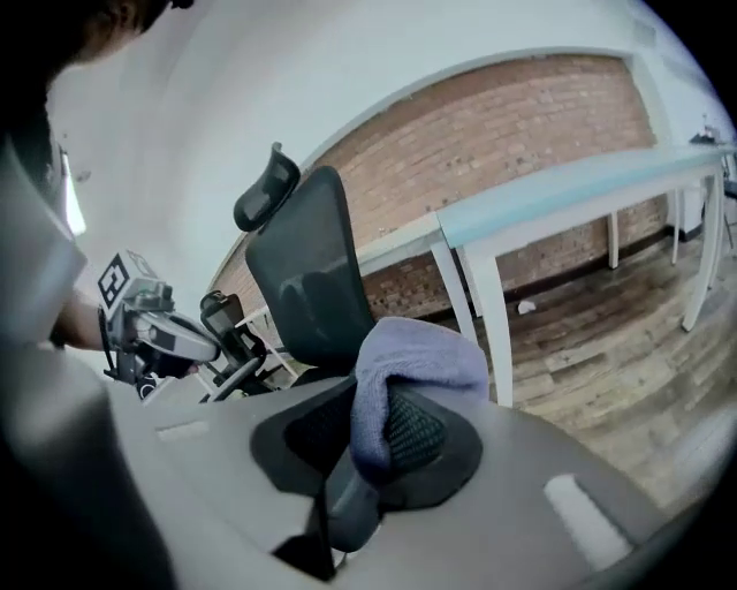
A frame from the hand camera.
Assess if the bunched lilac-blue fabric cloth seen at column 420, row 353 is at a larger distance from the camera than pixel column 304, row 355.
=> No.
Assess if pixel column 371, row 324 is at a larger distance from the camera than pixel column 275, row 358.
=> No.
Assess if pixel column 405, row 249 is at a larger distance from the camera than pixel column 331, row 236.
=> Yes.
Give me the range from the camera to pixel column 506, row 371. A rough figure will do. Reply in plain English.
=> Around 399 mm.
